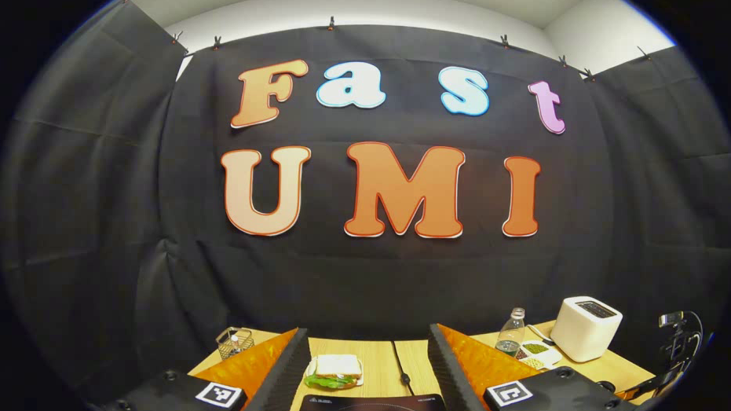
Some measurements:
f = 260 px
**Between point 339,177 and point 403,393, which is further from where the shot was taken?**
point 339,177

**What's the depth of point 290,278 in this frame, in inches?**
about 29.7 inches

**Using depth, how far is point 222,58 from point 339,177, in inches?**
about 35.3 inches

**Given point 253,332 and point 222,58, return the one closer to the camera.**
point 253,332

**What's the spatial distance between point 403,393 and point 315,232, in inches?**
about 22.3 inches

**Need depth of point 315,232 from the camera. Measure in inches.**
about 29.3 inches

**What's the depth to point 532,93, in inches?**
about 29.8 inches

